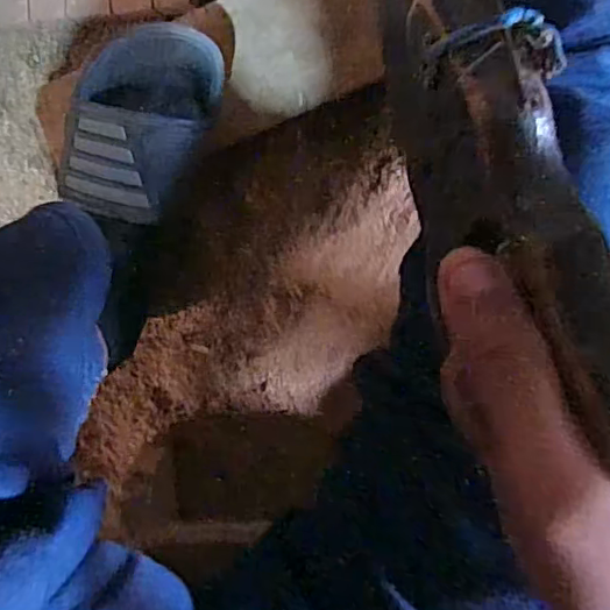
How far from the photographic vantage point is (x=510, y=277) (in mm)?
178

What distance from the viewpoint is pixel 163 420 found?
2.042ft

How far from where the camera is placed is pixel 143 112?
448 mm

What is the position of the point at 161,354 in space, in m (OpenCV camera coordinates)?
(-0.135, 0.042, 0.614)

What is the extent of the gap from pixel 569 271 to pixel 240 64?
0.405 m

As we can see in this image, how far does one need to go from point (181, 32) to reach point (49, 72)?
196 millimetres

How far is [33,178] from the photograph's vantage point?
1.939 feet

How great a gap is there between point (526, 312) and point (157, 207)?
356 mm

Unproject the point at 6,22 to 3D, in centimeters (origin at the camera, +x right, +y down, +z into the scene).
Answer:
(-27.4, -25.8, 54.6)

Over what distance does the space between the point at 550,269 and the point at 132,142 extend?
348 millimetres

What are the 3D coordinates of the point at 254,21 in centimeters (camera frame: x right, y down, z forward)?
(-4.1, -22.5, 49.9)

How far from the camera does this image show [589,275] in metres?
0.176

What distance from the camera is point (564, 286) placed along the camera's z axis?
6.92 inches

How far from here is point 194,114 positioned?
46.7 centimetres

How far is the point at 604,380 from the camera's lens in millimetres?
171

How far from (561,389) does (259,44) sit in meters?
0.414

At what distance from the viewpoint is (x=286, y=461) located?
0.650 m
